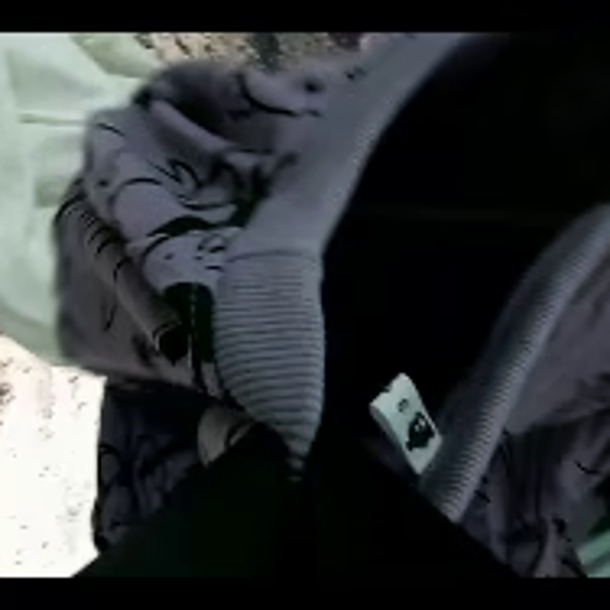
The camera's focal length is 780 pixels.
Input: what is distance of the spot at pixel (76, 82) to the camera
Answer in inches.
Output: 20.9
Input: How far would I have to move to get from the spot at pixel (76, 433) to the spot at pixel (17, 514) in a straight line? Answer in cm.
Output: 5.9
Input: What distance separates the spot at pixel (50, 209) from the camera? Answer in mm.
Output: 505
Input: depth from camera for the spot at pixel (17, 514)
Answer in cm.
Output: 46.6
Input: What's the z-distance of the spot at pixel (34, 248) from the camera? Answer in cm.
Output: 48.9
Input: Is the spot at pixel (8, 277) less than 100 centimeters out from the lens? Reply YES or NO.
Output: YES
